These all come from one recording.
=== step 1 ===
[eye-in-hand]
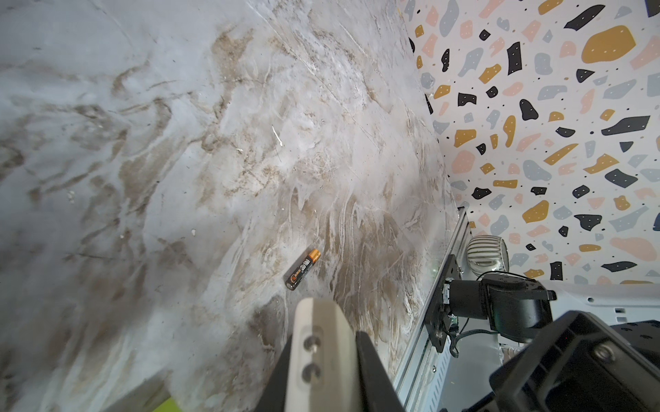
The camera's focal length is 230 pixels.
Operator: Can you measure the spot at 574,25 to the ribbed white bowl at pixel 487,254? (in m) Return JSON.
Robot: {"result_m": 0.447}
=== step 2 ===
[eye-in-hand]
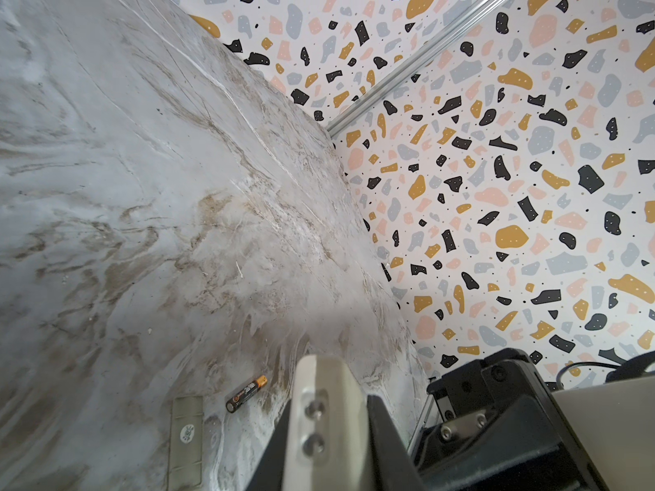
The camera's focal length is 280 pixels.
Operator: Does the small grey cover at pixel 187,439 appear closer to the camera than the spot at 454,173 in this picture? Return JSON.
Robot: {"result": true}
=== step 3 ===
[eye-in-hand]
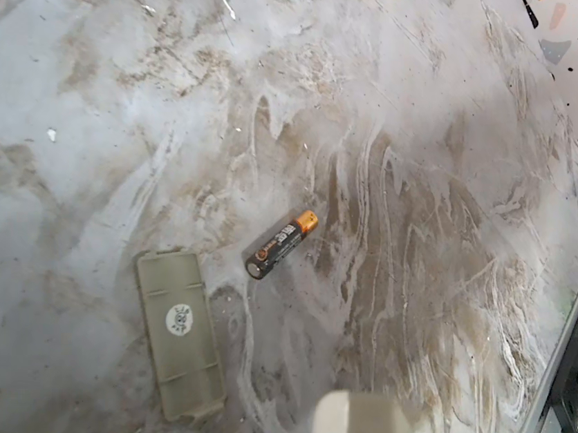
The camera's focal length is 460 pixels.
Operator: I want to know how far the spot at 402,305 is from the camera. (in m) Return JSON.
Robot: {"result_m": 0.264}
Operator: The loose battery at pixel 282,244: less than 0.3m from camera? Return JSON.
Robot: {"result": true}
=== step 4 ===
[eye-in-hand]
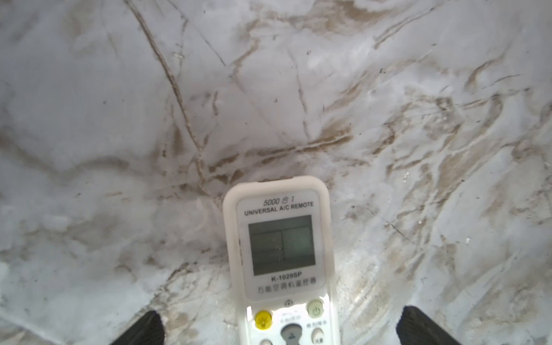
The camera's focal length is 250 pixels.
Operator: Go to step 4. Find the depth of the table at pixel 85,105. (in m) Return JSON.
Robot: {"result_m": 0.118}
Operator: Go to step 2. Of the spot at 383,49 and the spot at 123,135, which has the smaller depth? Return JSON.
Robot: {"result": "spot at 123,135"}
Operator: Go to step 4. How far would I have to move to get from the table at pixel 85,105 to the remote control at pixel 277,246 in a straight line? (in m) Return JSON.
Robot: {"result_m": 0.109}
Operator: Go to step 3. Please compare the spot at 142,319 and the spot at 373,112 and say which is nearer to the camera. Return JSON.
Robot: {"result": "spot at 142,319"}
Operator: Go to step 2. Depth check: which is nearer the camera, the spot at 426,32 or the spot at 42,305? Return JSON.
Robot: {"result": "spot at 42,305"}
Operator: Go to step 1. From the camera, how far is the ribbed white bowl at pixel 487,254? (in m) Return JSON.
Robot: {"result_m": 0.548}
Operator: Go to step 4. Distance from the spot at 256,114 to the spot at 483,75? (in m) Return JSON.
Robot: {"result_m": 0.138}
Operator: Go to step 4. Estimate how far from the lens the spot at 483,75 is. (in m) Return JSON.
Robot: {"result_m": 0.148}
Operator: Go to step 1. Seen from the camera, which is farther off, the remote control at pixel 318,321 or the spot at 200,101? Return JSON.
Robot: {"result": "spot at 200,101"}
